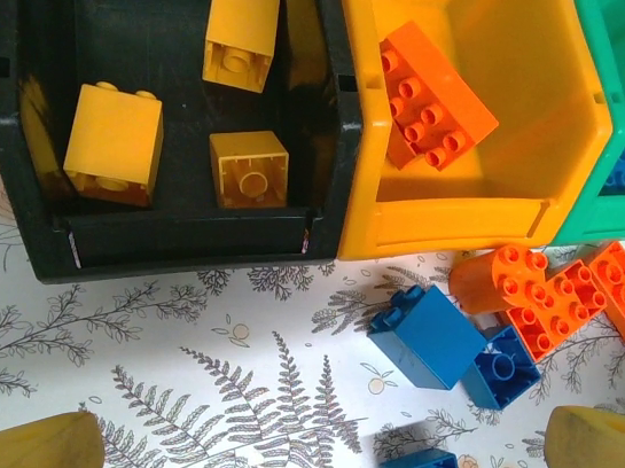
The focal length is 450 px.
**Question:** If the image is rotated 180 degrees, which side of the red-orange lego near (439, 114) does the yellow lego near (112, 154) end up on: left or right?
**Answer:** right

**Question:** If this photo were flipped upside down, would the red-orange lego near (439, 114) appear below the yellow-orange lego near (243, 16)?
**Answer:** no

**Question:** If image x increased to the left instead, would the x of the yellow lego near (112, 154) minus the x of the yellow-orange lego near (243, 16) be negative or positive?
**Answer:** positive

